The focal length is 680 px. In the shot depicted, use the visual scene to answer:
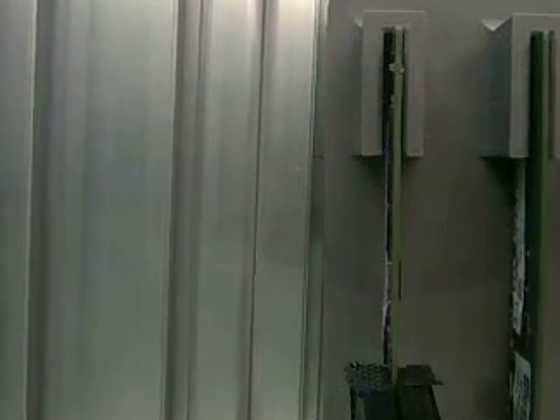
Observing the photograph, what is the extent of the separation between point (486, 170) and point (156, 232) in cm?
9.5

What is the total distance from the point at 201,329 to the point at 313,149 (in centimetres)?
6.1

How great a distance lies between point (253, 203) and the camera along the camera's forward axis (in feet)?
0.651

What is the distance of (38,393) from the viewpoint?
0.208 m

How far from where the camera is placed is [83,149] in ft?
0.659

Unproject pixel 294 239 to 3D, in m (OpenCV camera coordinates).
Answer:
(0.005, 0.008, 0.198)

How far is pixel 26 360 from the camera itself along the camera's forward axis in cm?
20.7

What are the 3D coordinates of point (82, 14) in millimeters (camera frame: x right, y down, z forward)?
(-56, -56, 198)

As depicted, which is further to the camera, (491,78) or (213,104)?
(213,104)

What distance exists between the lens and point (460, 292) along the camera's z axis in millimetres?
186

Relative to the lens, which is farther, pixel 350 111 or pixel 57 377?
pixel 57 377

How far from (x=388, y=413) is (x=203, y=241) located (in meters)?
0.092

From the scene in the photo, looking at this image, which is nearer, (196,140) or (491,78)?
(491,78)

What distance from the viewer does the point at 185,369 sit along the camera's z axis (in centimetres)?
20.5

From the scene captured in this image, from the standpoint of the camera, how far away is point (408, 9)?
0.182m

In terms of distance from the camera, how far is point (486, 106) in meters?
0.182

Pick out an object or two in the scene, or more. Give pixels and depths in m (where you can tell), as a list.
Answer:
- ram (394,184)
- grey holder (469,322): 0.186 m

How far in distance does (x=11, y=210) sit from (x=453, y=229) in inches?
4.92
